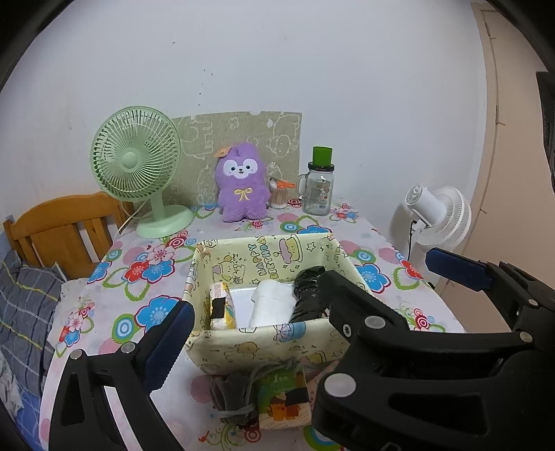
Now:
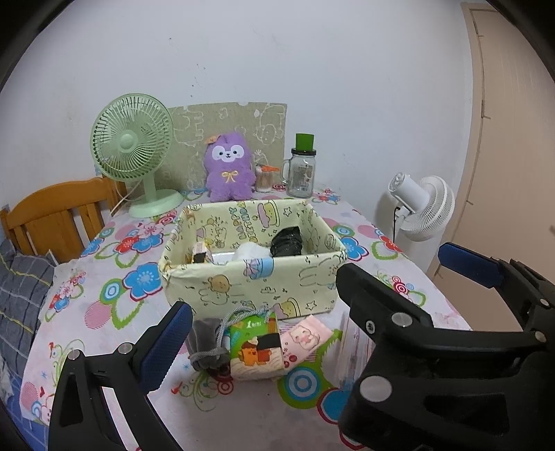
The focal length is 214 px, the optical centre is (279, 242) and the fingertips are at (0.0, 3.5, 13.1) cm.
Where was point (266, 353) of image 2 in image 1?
[294, 408]
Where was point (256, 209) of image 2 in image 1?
[277, 245]
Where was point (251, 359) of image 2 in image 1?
[280, 414]
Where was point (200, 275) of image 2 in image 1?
[226, 342]
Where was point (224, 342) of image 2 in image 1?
[252, 398]
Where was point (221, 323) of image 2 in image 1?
[249, 381]
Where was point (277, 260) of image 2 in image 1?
[309, 325]
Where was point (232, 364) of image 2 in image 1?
[261, 419]
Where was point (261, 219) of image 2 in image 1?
[282, 255]
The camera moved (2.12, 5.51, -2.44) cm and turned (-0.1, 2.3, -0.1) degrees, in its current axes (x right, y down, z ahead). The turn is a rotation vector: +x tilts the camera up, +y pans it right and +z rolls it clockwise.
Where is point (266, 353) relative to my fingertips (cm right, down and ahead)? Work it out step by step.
Same point in image 1: (294, 408)
Lens distortion: too large to triangulate
Depth by eye ≈ 18.8 cm
Right of the camera ≈ -1.3 cm
Down from the camera ≈ 10.8 cm
Offset = (right, down, depth) - fingertips = (-1.3, 10.8, 18.8) - (0.0, 3.5, 13.1) = (-1.3, 7.3, 5.7) cm
Between the fingers? no
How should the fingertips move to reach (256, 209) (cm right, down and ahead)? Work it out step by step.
Same point in image 1: (277, 245)
Lens distortion: small
Corrected for the turn = (277, 245) rotated by (0.1, -2.3, 0.1) degrees = (268, 245)
Disparity in y = 245 - 209 = 36 px
Pixels from centre = 245 - 242 = 3 px
Depth = (focal length · move down - pixels from centre · move ahead) / disparity = (214 · 5.51 - 3 · (-2.44)) / 36 = (1179.14 - (-7.32)) / 36 = 1186.46 / 36 = 33.0 cm
Right of the camera ≈ -3.7 cm
Down from the camera ≈ -5.2 cm
Offset = (right, down, depth) - fingertips = (-3.7, -5.2, 33.0) - (0.0, 3.5, 13.1) = (-3.7, -8.7, 19.9) cm
Between the fingers? no
